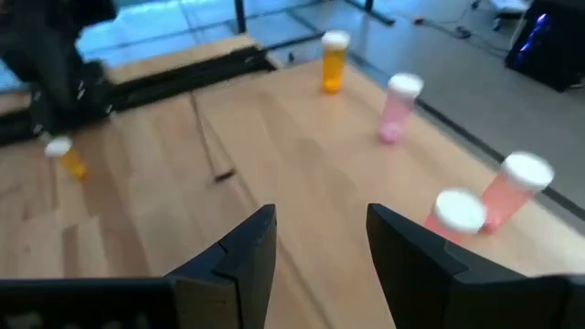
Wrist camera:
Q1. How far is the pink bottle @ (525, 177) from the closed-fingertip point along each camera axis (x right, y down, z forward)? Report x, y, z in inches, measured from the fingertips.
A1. [5.0, -0.4, 2.7]

